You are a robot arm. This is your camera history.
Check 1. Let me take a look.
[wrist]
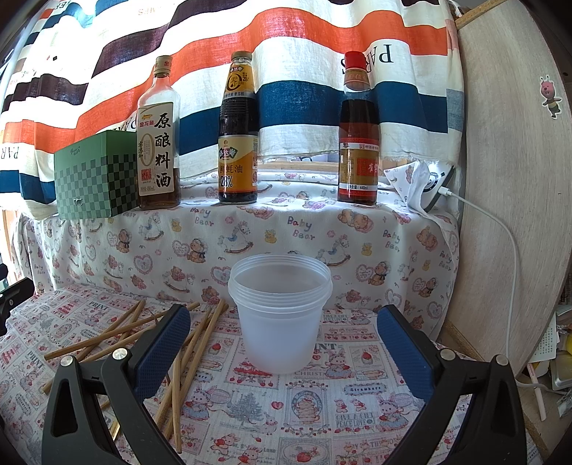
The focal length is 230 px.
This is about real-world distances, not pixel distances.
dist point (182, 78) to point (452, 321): 590 millimetres.
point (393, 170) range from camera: 358 millimetres.
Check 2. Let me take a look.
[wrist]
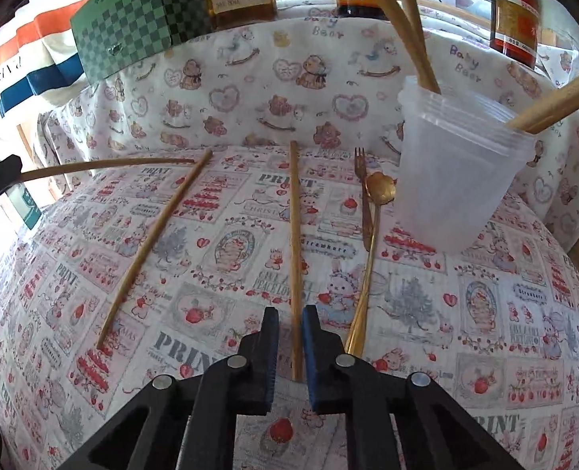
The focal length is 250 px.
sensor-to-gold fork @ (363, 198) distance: 196 millimetres.
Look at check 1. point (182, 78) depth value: 282 millimetres.
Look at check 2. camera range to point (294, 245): 165 millimetres.
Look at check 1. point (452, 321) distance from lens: 262 millimetres.
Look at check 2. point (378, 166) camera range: 229 millimetres.
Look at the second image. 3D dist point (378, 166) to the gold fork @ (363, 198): 58 millimetres.
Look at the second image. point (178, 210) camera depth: 206 millimetres.
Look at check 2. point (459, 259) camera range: 146 millimetres.
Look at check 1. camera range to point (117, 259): 293 millimetres.
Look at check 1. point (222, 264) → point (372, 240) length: 208 millimetres.
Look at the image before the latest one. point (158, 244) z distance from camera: 293 millimetres.
